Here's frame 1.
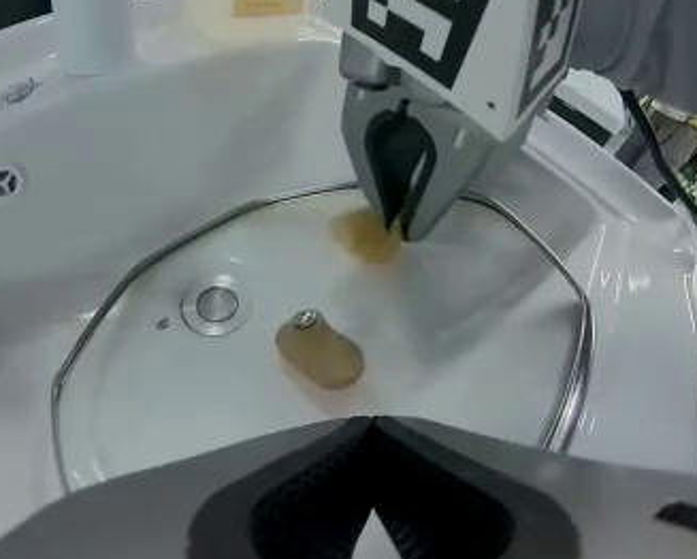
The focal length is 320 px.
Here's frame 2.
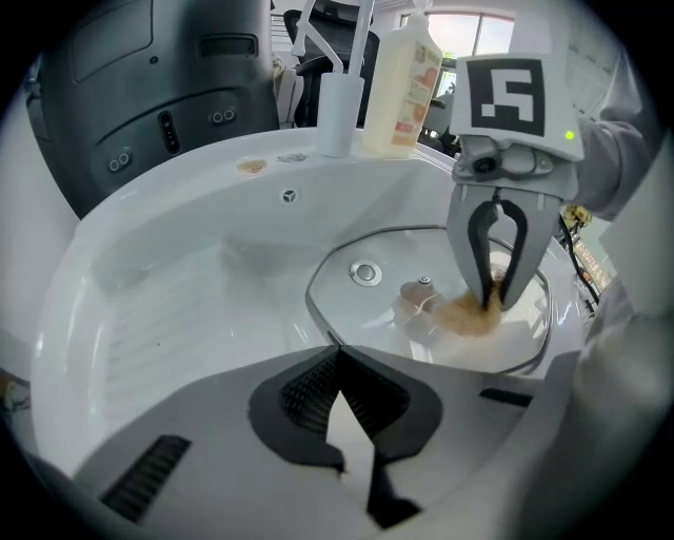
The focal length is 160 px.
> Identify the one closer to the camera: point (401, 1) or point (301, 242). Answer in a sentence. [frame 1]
The nearer one is point (401, 1).
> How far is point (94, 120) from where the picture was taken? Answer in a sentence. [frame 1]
That's 0.168 m.
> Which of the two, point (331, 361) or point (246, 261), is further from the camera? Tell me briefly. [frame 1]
Looks like point (246, 261).
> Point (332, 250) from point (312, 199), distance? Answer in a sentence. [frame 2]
The distance is about 0.105 m.
